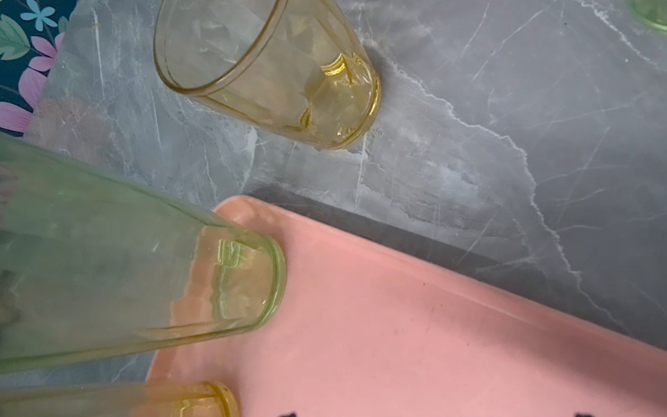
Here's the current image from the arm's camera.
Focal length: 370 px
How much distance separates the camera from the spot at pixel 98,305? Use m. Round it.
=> About 0.17 m.
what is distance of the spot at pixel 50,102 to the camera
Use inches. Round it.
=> About 21 in.
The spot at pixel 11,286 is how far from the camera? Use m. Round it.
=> About 0.15 m.
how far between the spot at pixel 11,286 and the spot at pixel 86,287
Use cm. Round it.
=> About 2 cm.
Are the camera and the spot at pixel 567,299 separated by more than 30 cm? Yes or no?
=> No.
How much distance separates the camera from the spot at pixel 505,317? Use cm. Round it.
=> About 16 cm.
